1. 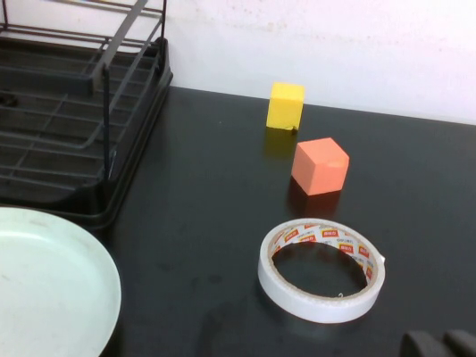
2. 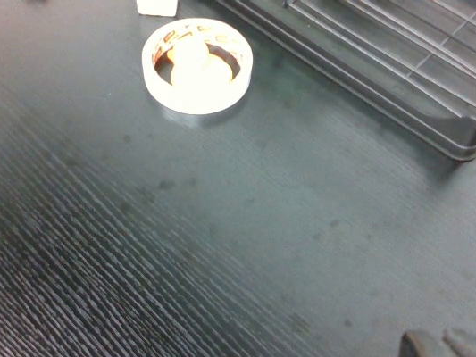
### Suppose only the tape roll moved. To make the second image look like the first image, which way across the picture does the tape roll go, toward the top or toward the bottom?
Toward the bottom

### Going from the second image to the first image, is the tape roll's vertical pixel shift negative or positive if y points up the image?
Negative

